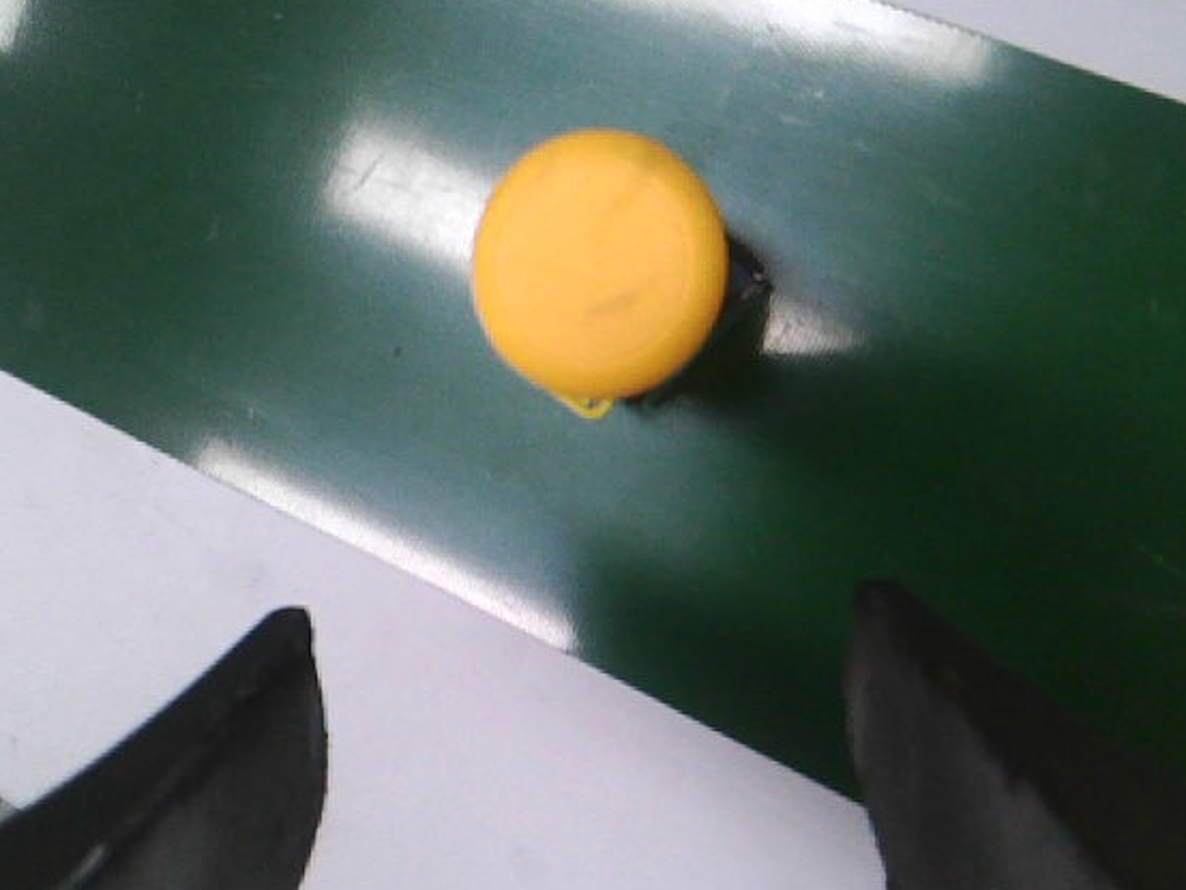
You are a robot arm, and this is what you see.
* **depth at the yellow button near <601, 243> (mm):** 141
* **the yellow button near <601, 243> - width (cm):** 4
